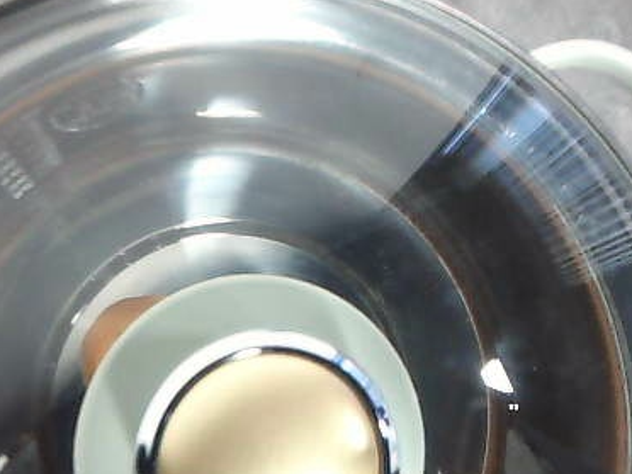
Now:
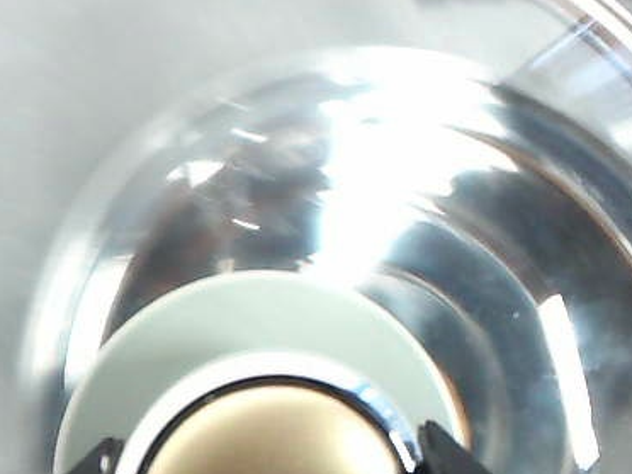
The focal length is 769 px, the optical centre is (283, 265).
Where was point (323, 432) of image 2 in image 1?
moved
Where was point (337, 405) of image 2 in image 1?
moved
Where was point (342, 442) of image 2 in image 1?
moved
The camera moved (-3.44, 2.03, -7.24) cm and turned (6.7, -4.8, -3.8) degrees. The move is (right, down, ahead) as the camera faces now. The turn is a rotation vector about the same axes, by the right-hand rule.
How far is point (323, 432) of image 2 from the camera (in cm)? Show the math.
In image 1: it moved, so can't triangulate
Depth by eye ≈ 10.7 cm
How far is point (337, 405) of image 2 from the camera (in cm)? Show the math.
In image 1: it moved, so can't triangulate
Depth by eye ≈ 10.8 cm
